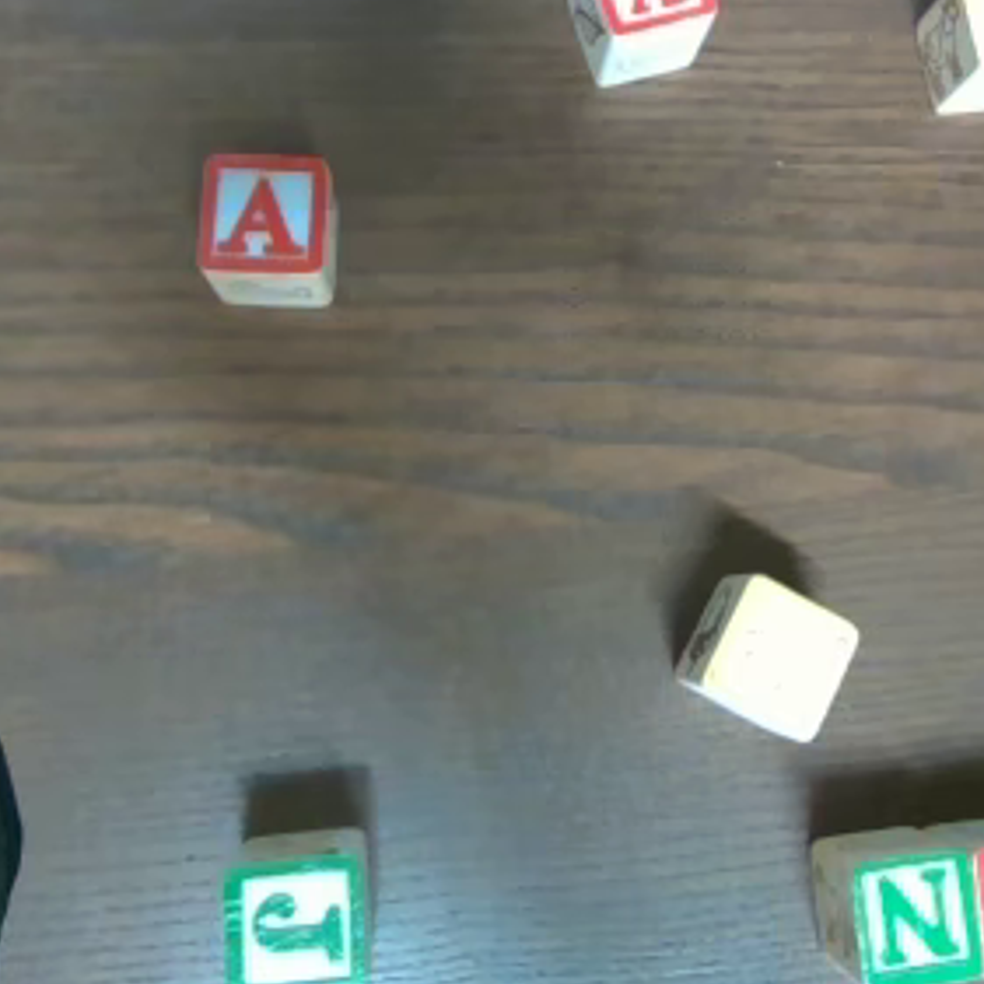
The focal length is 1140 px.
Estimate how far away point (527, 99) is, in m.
0.32
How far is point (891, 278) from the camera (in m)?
0.33
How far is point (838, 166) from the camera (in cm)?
33.0
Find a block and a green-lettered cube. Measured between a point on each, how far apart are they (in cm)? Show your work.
Block: at (775, 642), depth: about 27.0 cm
Green-lettered cube: at (292, 905), depth: about 24.8 cm
Gap in the image plane: about 12.2 cm
Depth gap = 27.0 - 24.8 = 2.2 cm
Distance = sqrt(gap in the image plane^2 + depth gap^2) = sqrt(12.2^2 + 2.2^2) = 12.4 cm
